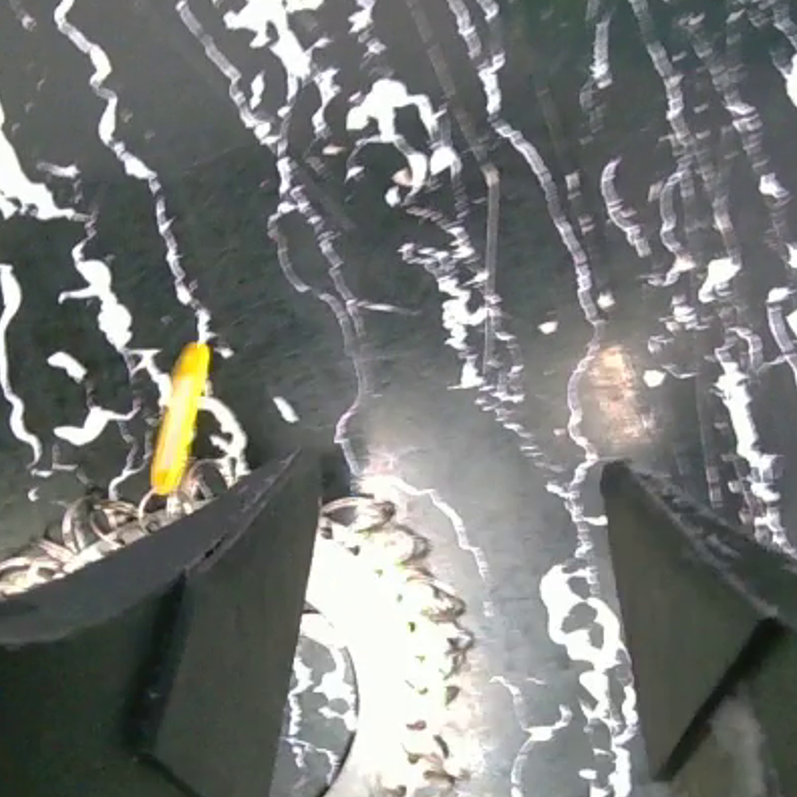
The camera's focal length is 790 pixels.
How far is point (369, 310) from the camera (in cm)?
27.8
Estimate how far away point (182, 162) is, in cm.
26.3
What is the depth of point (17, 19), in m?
0.25
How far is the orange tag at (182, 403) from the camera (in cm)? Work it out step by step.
Actual size ≈ 5.0 cm
Endpoints: (162, 496), (196, 343)
Apparent size = √((196 − 162)² + (496 − 343)²) = 157 px
Depth = focal length × actual size / apparent size = 790 × 5.0 / 157 = 25.2 cm
